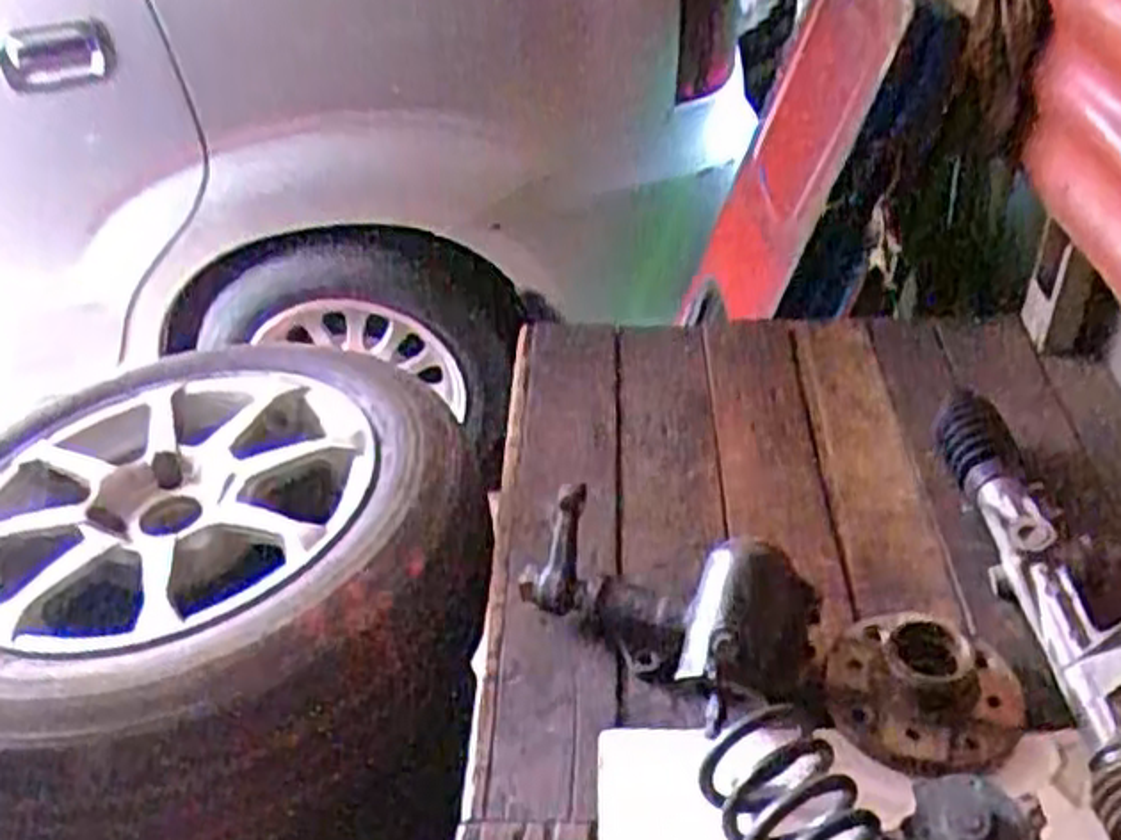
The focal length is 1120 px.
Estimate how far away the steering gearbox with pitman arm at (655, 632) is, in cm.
86.4
